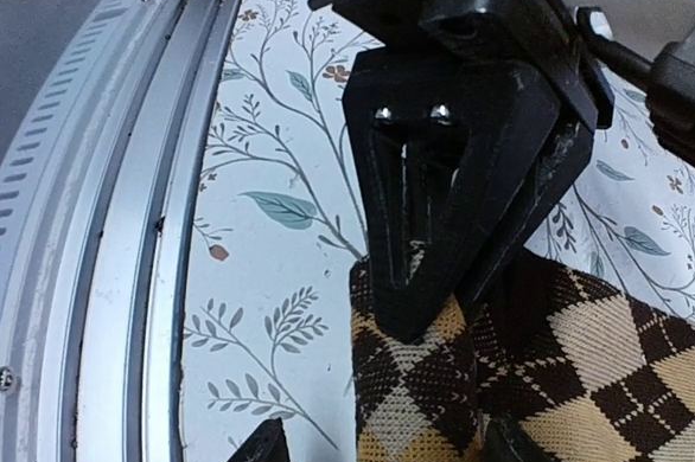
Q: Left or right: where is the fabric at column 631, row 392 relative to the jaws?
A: right
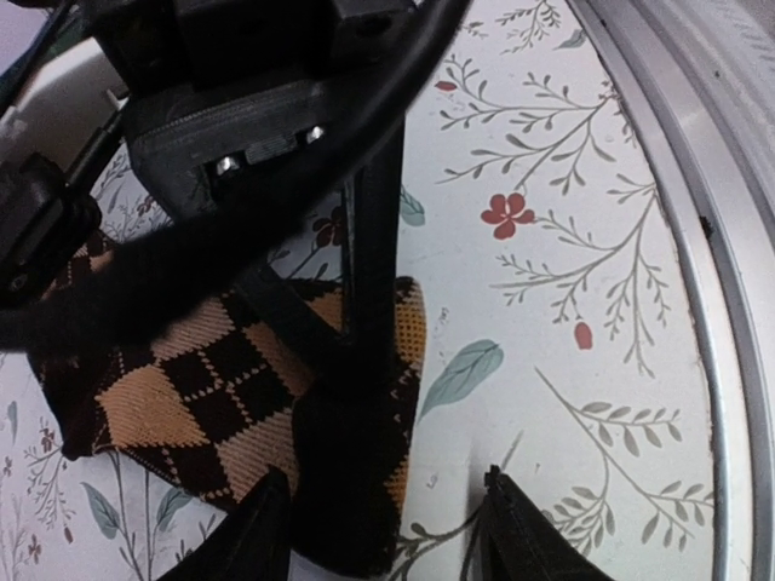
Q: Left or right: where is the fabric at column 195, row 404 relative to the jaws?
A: left
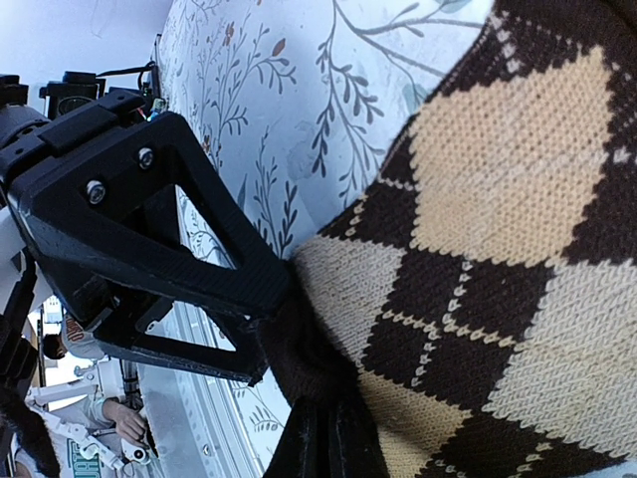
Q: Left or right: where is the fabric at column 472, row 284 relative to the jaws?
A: right
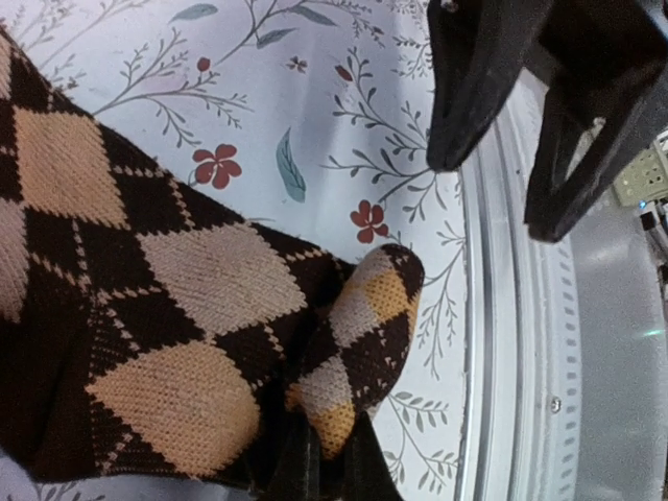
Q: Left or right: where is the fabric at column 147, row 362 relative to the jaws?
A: left
